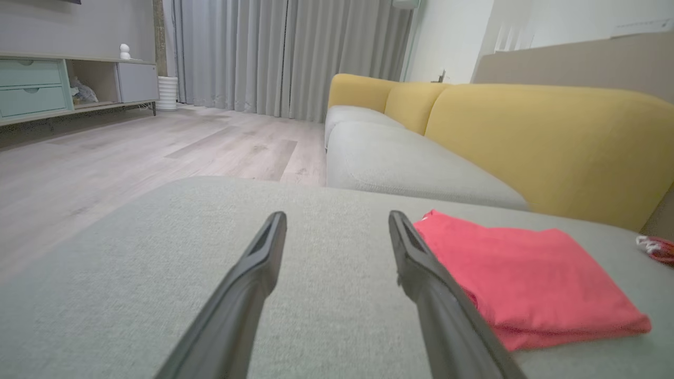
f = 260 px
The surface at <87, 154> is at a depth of 139.7 cm.
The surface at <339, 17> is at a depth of 315.5 cm.
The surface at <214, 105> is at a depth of 351.0 cm.
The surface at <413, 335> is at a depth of 20.8 cm.
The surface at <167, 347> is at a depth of 17.4 cm.
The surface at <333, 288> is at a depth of 24.0 cm.
